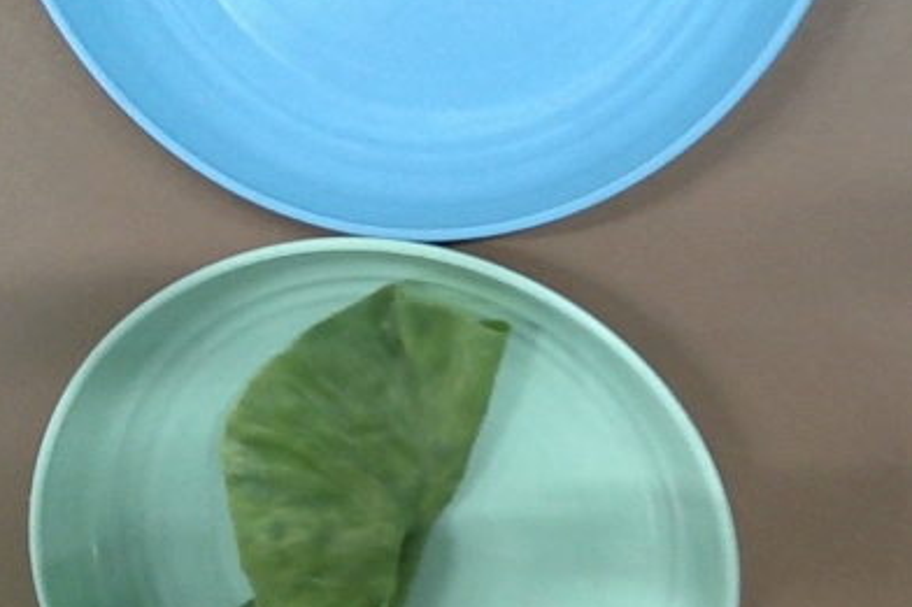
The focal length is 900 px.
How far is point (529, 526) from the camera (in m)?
0.259
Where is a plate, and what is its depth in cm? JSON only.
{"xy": [571, 573], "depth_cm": 26.1}
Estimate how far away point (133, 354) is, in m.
0.237
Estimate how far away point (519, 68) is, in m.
0.223
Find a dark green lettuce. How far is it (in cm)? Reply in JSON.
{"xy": [357, 480], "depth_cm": 24.3}
